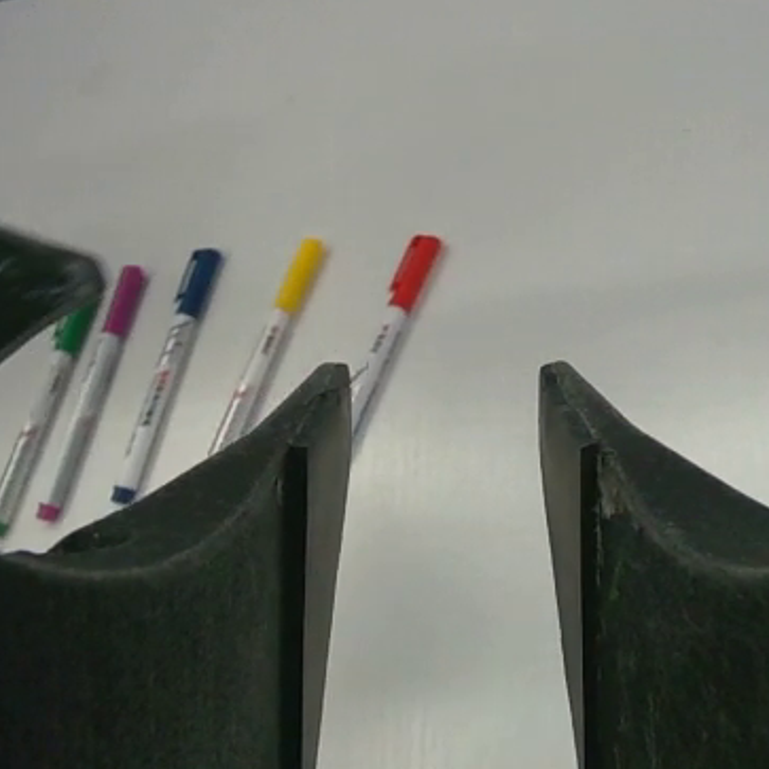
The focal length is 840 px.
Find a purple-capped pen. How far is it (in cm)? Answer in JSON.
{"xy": [128, 291], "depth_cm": 46.0}
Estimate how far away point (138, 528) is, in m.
0.077
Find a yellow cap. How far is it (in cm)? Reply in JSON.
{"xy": [312, 251], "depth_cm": 43.3}
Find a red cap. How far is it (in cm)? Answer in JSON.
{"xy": [424, 248], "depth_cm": 41.0}
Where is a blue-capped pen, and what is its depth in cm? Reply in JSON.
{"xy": [193, 293], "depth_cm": 44.3}
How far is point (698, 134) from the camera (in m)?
0.403
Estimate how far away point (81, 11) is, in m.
0.630
